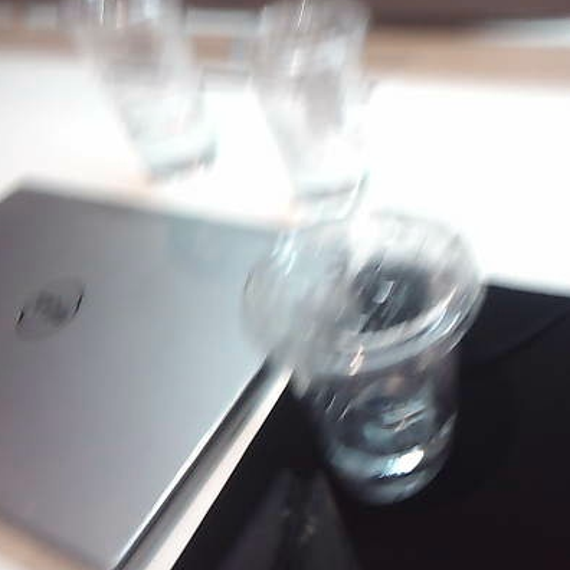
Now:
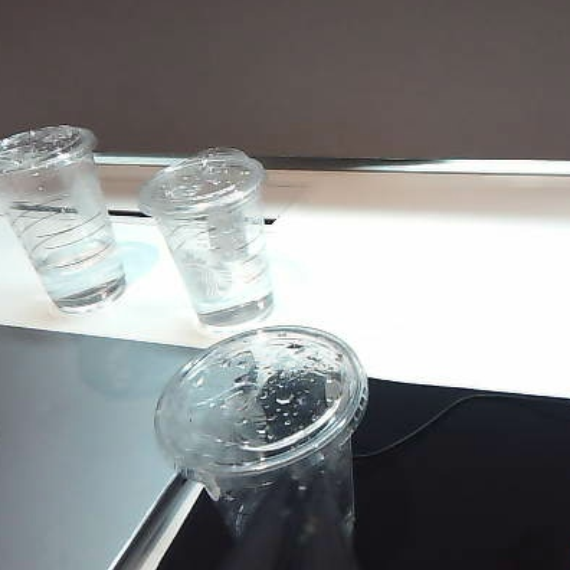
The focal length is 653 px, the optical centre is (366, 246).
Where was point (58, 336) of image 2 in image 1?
[149, 206]
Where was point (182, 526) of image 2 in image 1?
[269, 410]
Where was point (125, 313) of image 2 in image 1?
[216, 185]
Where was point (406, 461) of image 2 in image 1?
[511, 366]
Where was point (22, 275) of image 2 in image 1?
[114, 139]
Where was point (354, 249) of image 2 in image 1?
[460, 128]
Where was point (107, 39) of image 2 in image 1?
out of view
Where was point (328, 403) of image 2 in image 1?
[435, 304]
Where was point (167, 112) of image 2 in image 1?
out of view
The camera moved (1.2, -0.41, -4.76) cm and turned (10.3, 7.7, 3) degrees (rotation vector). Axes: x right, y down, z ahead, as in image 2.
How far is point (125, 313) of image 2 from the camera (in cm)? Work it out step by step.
Match in image 1: (216, 185)
Lens distortion: small
Without the rotation = (216, 185) rotated by (-10.3, -7.7, -3) degrees = (120, 313)
Parallax in x = 120 - 125 = -5 px, too small to triangulate
Depth by eye ≈ 57.1 cm
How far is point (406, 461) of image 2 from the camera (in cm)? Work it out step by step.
Match in image 1: (511, 366)
Lens distortion: small
Without the rotation = (511, 366) rotated by (-10.3, -7.7, -3) degrees = (435, 483)
Parallax in x = 435 - 406 = 29 px
Pixels from centre = 435 - 366 = 69 px
Depth = (focal length * move right - pixels from centre * move ahead) / parallax = (653 * 1.2 - 69 * (-4.76)) / 29 = (783.6 - (-328.44)) / 29 = 1112.04 / 29 = 38.3 cm
